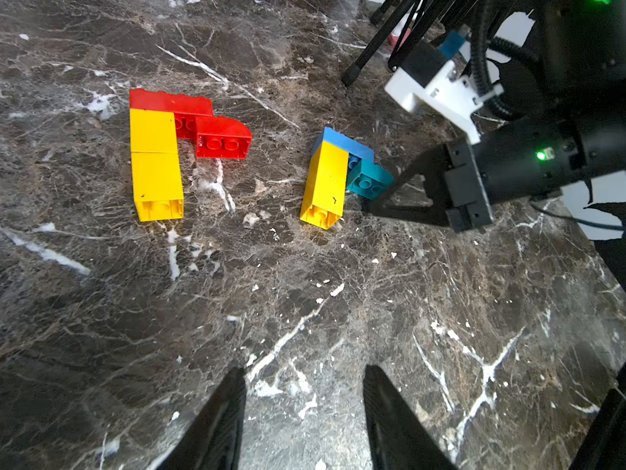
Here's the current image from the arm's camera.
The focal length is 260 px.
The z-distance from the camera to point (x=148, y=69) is 25.2 centimeters.
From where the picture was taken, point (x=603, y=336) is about 41.7 centimeters away.
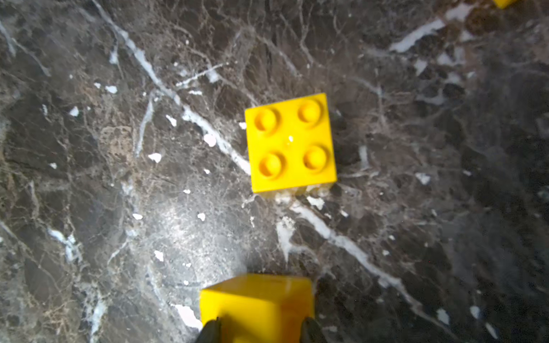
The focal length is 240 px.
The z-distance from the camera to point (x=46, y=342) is 13.3 centimeters.
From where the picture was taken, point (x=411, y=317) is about 11.3 centimeters away.
